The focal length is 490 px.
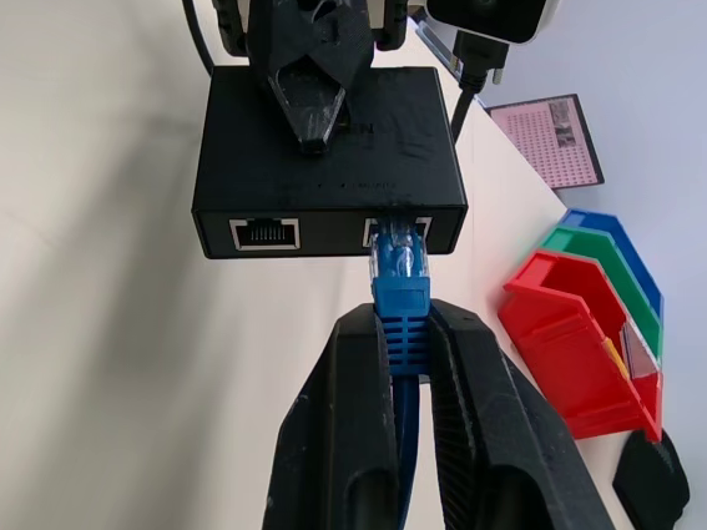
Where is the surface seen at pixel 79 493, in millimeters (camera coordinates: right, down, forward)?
(-96, 80, 168)

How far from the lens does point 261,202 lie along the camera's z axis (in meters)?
0.108

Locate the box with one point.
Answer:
[329, 161]

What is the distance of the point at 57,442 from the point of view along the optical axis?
17.0cm

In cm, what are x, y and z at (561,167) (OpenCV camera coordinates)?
(37.8, -17.7, 89.3)

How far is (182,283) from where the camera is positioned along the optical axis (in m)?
0.232

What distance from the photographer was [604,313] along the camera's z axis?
478 mm

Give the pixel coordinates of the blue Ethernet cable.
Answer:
[398,281]

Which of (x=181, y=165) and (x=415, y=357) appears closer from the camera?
(x=415, y=357)

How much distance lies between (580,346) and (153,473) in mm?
355

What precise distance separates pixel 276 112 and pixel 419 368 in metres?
0.070

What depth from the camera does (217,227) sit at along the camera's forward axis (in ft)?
0.372

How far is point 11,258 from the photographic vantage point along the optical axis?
0.183 m

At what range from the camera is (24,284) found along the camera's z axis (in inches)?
7.19

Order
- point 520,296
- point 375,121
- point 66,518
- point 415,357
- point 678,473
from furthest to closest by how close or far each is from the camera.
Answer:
1. point 678,473
2. point 520,296
3. point 66,518
4. point 375,121
5. point 415,357

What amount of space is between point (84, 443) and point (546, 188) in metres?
0.694

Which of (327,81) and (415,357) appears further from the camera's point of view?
(327,81)

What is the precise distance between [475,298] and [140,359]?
31.4 cm

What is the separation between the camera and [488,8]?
0.160 m
